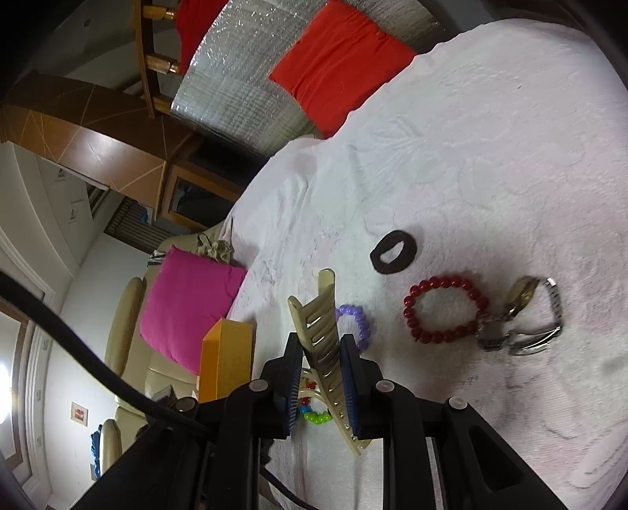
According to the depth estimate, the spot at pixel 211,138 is 90.1cm from the camera.
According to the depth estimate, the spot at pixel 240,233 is 73.5cm from the camera.
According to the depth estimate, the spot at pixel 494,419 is 9.6cm from the camera.
